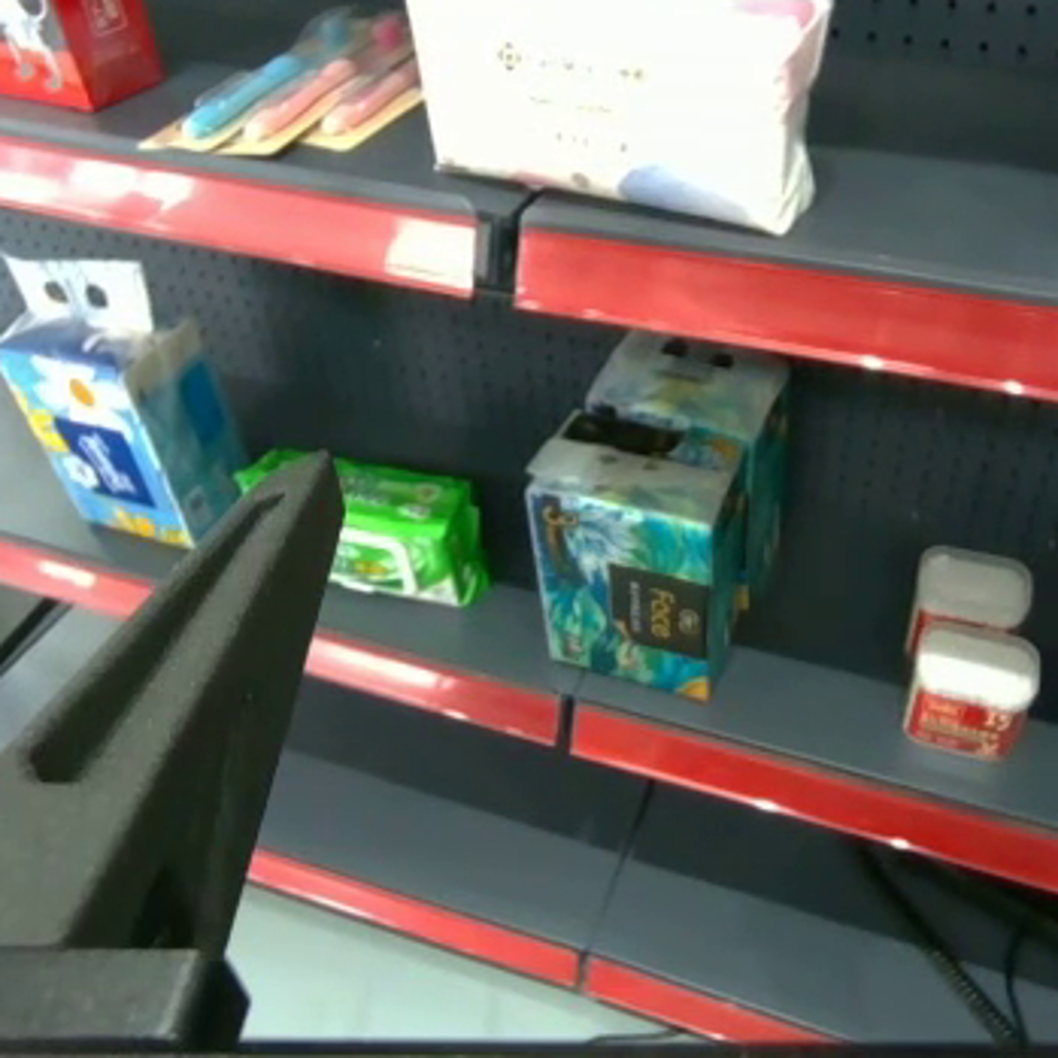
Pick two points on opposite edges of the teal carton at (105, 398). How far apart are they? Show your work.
Real span ≈ 15.2 cm
Endpoints: (36, 436), (201, 346)
Span in pixels = √((201 - 36)² + (436 - 346)²) = 188 px
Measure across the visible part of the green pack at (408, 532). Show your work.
Real span ≈ 9.5 cm
Endpoints: (399, 593), (418, 474)
Span in pixels = √((418 - 399)² + (593 - 474)²) = 121 px
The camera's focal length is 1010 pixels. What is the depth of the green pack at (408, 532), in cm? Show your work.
Depth = focal length × real span / span in pixels = 1010 × 9.5 / 121 = 79.3 cm
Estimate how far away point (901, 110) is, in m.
0.601
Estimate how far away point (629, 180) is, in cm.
48.7
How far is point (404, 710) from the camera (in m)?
1.104
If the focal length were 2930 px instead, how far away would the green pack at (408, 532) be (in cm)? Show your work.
Depth = focal length × real span / span in pixels = 2930 × 9.5 / 121 = 230.0 cm
